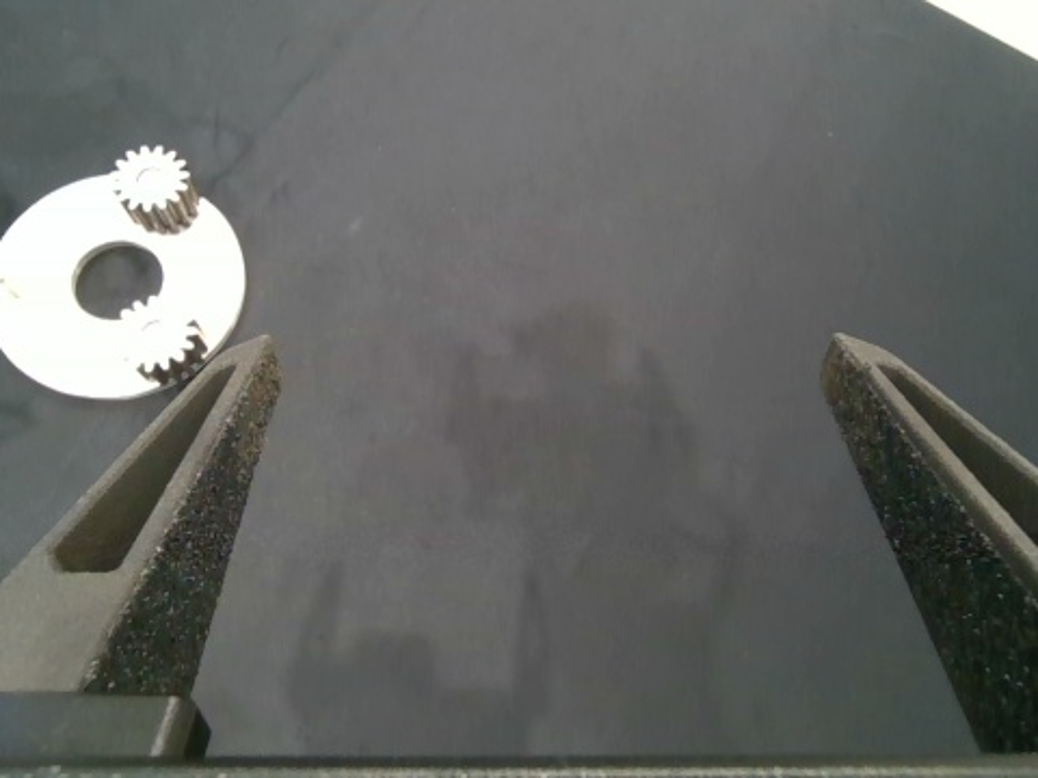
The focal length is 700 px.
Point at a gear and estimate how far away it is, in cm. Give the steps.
Location: (152, 180)
Edge pixels: (155, 148), (155, 232)
Apparent size = 232 - 148 = 84 px
Actual size ≈ 4.6 cm
Distance from the camera = focal length * actual size / apparent size = 700 * 4.6 / 84 = 38.3 cm
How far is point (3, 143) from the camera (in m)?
0.420
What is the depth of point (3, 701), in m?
0.061
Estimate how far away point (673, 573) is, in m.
0.389
